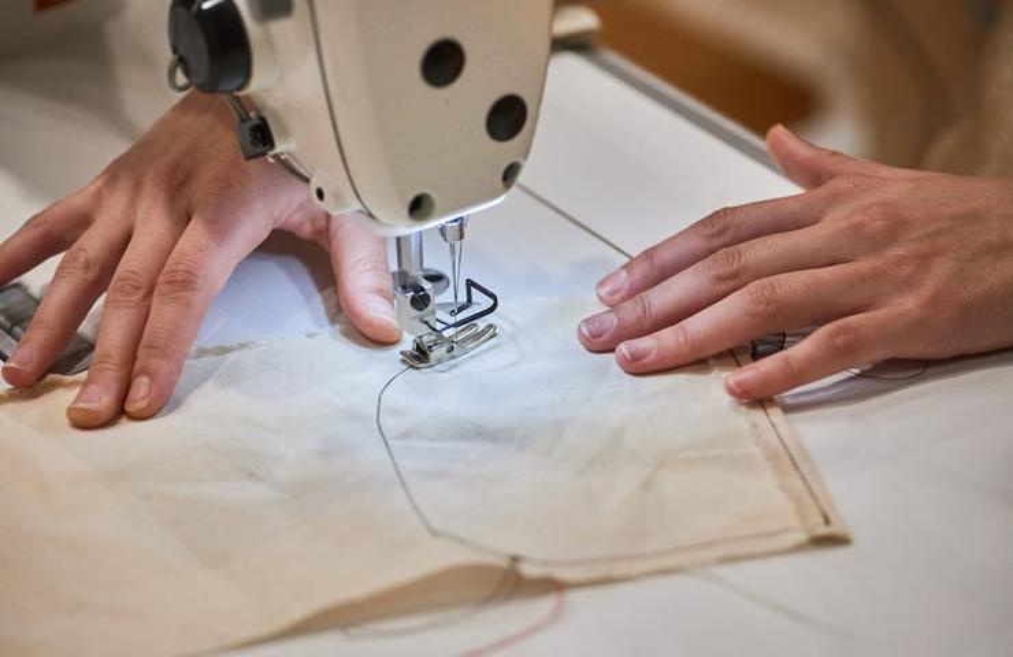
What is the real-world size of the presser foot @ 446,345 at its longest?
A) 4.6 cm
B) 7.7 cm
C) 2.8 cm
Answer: C) 2.8 cm
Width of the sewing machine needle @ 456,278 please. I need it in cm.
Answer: 0.2 cm
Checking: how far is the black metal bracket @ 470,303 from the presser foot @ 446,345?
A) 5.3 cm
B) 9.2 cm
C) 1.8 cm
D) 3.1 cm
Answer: C) 1.8 cm
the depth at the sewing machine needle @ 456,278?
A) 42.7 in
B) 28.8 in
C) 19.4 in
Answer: C) 19.4 in
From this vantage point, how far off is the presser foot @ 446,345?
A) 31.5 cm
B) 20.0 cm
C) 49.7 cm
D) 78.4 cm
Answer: C) 49.7 cm
